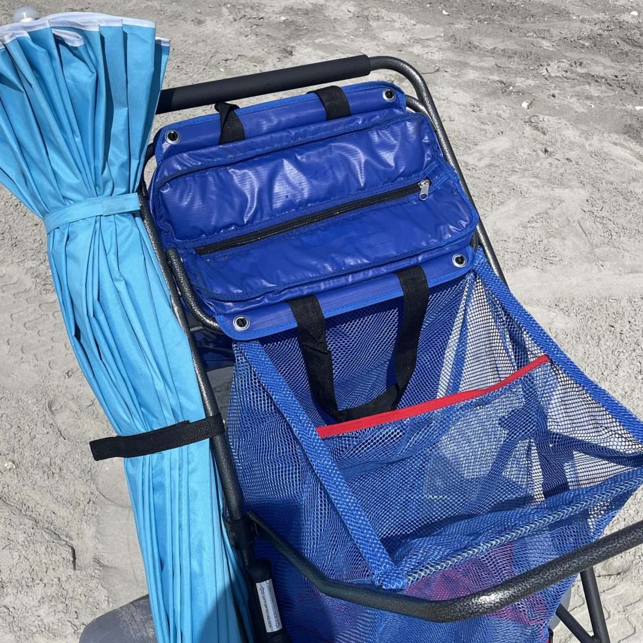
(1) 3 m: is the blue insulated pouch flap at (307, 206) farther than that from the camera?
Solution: no
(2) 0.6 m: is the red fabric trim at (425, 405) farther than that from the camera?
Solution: yes
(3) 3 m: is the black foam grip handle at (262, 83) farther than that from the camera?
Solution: no
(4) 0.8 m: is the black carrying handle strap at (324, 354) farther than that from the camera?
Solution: yes
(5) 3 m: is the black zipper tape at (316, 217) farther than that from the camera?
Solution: no
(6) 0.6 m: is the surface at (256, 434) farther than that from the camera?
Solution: yes
